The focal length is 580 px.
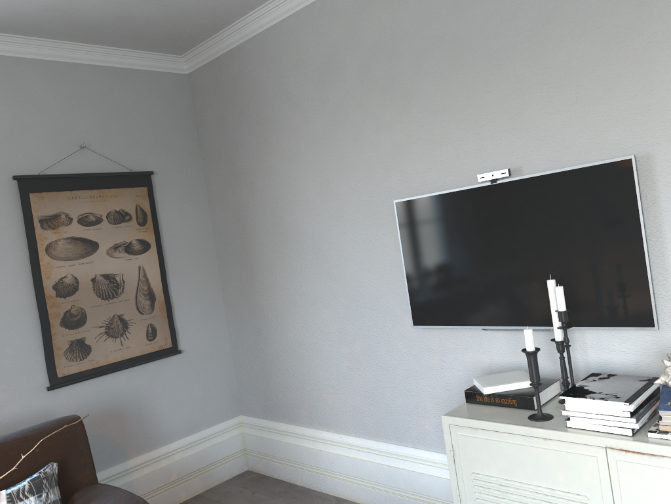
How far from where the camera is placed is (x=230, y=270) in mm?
3787

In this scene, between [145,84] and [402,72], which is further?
[145,84]

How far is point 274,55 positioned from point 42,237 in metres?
1.59

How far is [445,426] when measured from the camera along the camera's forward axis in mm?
2084

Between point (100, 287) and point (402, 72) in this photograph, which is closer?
point (402, 72)

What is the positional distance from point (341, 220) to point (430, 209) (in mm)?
591

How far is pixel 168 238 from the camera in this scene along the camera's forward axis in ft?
12.0

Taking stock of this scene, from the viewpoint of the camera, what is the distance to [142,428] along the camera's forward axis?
3417 millimetres

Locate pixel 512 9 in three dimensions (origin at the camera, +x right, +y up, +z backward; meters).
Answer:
(0.69, 0.93, -2.26)

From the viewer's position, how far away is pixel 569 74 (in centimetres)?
214

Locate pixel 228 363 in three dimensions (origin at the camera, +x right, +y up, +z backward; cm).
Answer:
(-71, -77, -387)

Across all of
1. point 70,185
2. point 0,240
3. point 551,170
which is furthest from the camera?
point 70,185

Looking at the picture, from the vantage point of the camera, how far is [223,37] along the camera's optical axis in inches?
136

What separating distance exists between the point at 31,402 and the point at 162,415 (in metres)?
0.76

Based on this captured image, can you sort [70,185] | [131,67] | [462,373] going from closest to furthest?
[462,373] < [70,185] < [131,67]

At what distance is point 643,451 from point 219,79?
302cm

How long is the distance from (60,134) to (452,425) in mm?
2601

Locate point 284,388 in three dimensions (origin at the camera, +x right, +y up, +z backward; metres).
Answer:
(-0.31, -0.85, -3.55)

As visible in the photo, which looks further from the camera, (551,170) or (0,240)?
(0,240)

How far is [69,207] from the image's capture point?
10.5 ft

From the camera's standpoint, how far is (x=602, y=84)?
2064 millimetres

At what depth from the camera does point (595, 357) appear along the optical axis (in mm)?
2199

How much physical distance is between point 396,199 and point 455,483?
4.20 feet
